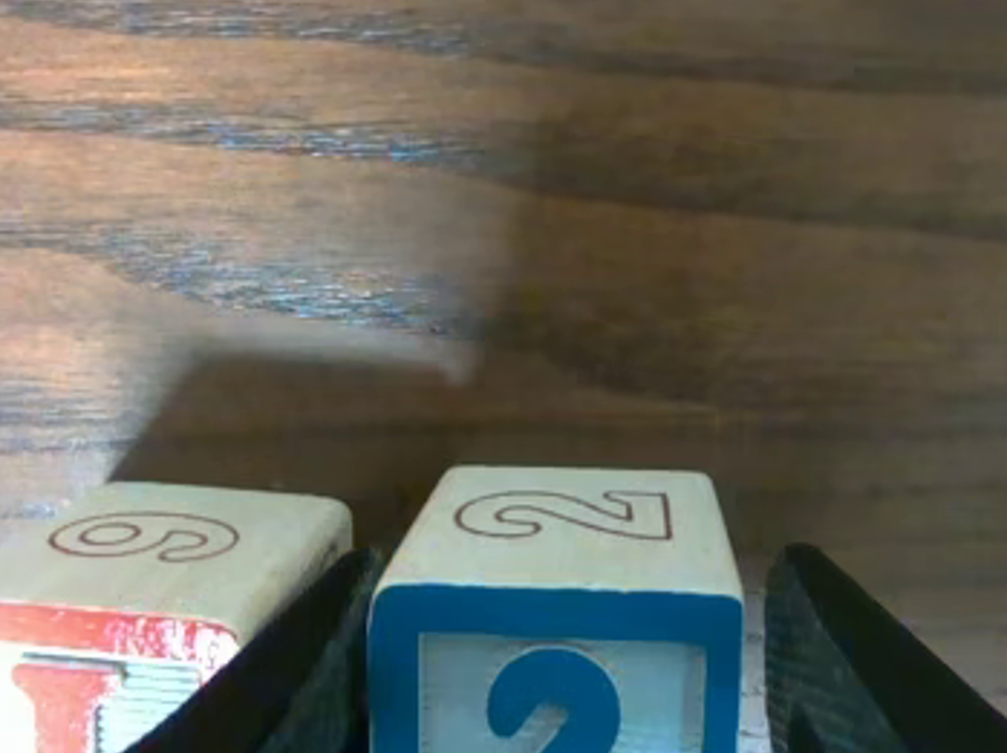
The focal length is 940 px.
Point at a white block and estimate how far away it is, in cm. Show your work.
Pixel: (555, 656)
Endpoints: (370, 634), (740, 634)
Apparent size = 740 - 370 = 370 px
True size ≈ 2.9 cm
Depth = focal length × true size / apparent size = 940 × 2.9 / 370 = 7.4 cm
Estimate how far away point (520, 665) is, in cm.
7.3
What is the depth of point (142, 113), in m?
0.10
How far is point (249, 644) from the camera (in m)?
0.08
